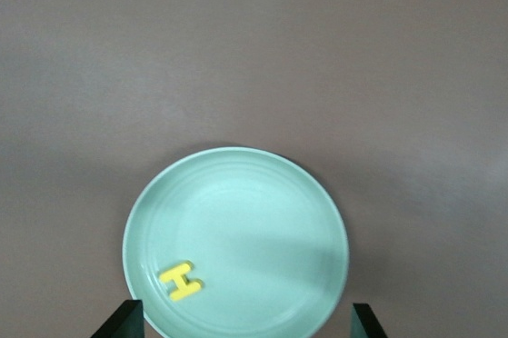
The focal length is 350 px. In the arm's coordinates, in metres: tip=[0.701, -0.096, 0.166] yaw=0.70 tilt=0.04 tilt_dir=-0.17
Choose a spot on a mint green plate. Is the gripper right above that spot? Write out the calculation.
Mint green plate: pixel (242, 213)
Spot straight below the gripper: (254, 232)
Error right in the image: about -0.011 m
Error up in the image: about 0.018 m
Image right, in the arm's axes = (cos(yaw), sin(yaw)) = (cos(0.70), sin(0.70)) = (0.765, 0.644)
Image up, in the arm's axes = (-sin(yaw), cos(yaw)) = (-0.644, 0.765)
Move = error right * image right + error up * image up = -0.011 * (0.765, 0.644) + 0.018 * (-0.644, 0.765) = (-0.020, 0.007) m
Target = tip + move = (0.701, -0.096) + (-0.020, 0.007) = (0.681, -0.089) m
Length of the move = sqrt((-0.020)^2 + 0.007^2) = 0.021 m
Lined up (within 0.02 m)? 0.021 >= 0.02, so no
